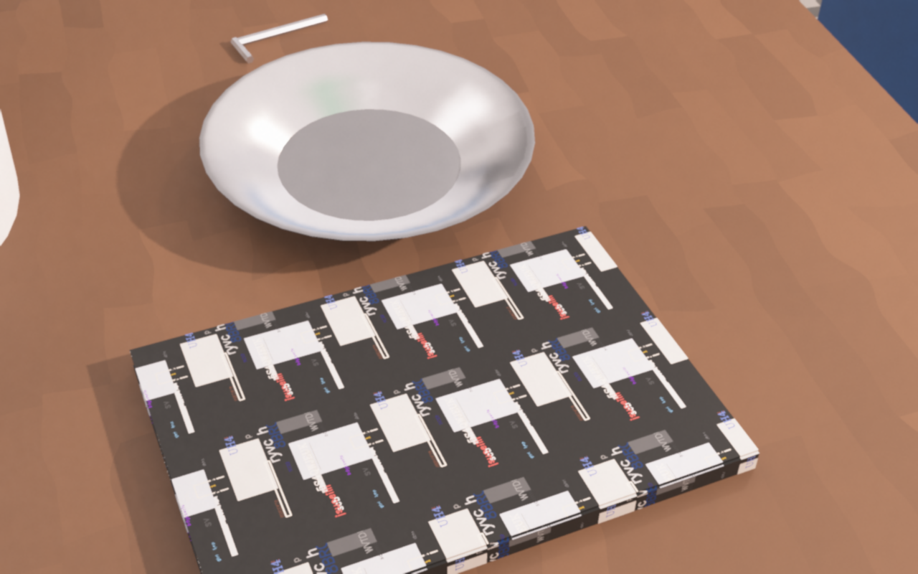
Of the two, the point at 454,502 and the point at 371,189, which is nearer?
the point at 454,502

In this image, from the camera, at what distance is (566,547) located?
44.2 centimetres

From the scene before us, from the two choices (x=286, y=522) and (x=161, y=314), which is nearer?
(x=286, y=522)

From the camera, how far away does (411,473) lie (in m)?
0.45

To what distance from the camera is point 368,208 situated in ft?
1.87

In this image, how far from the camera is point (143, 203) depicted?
577 mm

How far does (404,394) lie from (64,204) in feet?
0.67

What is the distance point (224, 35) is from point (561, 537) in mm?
369

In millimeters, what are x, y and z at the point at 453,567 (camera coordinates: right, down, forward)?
(-2, 96, 429)

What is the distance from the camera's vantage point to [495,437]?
465 millimetres

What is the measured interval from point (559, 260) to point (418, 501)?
14.2 cm

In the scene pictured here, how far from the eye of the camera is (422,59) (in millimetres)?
635

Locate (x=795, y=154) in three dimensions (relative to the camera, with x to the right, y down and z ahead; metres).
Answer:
(0.166, -0.065, 0.614)

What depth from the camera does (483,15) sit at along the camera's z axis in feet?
2.31

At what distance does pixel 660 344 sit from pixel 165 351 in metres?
0.20

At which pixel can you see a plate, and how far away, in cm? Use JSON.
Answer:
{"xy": [366, 141], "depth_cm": 60.9}

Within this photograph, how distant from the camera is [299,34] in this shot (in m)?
0.69

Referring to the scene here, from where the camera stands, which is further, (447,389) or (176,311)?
(176,311)
